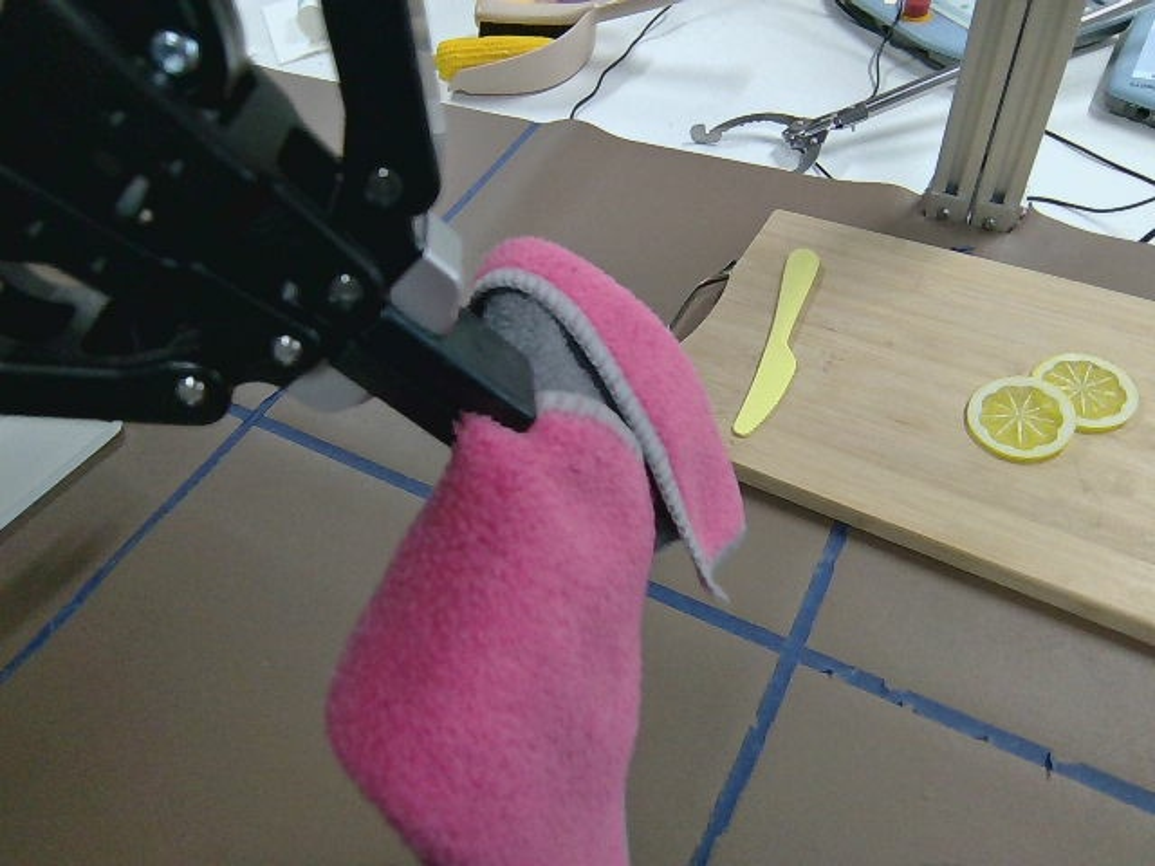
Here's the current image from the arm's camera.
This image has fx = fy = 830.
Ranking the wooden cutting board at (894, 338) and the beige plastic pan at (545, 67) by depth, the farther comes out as the beige plastic pan.
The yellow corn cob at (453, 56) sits 104.0 cm from the camera.
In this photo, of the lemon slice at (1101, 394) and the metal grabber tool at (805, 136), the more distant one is the metal grabber tool.
